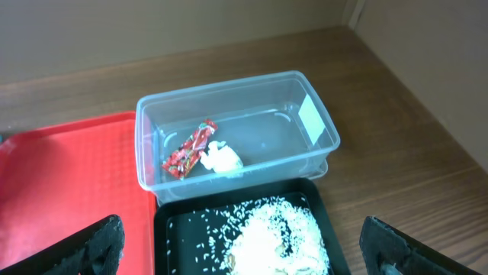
Judging from the image, the red wrapper is about thirteen centimetres long.
The camera is separated from the red wrapper by forty-six centimetres.
Relative to the camera, the black tray sits at a depth of forty centimetres.
